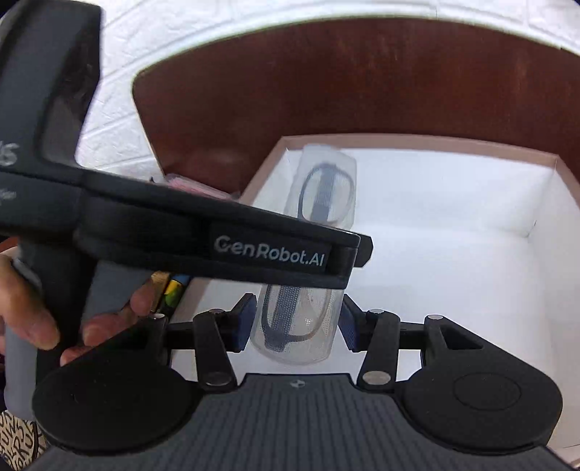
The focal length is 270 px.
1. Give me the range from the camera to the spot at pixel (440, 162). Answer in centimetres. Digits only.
23.2
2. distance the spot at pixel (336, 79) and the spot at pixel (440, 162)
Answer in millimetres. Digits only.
129
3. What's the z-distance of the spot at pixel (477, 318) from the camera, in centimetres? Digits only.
20.6
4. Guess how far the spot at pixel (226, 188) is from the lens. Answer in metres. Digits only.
0.357
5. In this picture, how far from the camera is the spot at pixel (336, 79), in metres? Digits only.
0.224
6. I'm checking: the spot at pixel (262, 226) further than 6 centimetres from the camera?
yes
